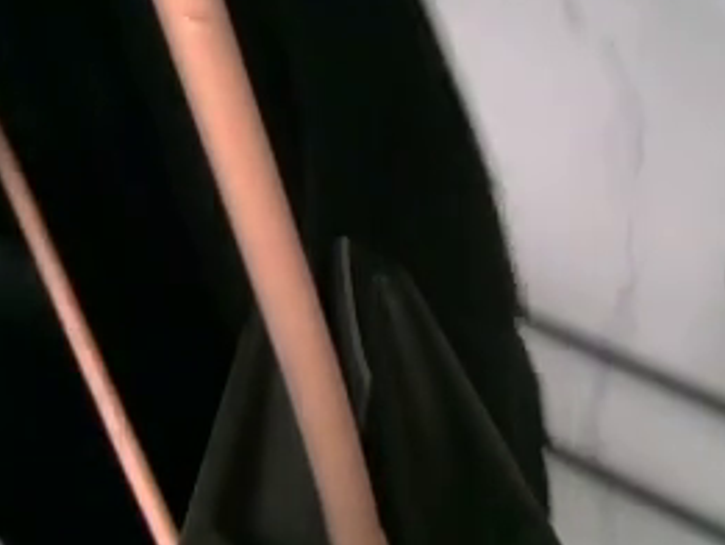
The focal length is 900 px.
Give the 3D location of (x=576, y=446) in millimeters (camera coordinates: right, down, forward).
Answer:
(255, 210, 1125)

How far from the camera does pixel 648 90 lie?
4.527 feet

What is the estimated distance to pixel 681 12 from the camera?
1443mm

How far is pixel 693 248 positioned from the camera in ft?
4.079

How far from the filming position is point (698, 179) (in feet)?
4.254

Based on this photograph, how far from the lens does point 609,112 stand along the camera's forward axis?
4.486 feet

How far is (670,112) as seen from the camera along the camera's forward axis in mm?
1356

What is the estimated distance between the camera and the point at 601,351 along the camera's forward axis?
1.178m

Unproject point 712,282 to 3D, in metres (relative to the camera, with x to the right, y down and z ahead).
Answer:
(0.444, 0.013, 1.218)

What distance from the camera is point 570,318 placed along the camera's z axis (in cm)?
121.1

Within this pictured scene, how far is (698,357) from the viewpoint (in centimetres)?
116.8
